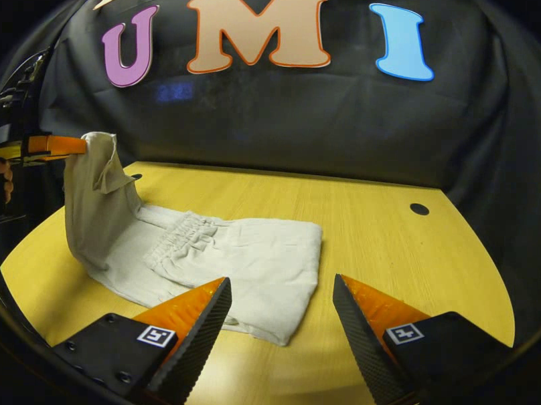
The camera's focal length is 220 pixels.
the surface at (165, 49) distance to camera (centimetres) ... 42.1
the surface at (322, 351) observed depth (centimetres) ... 20.4
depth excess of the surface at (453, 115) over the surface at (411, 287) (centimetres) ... 9.8
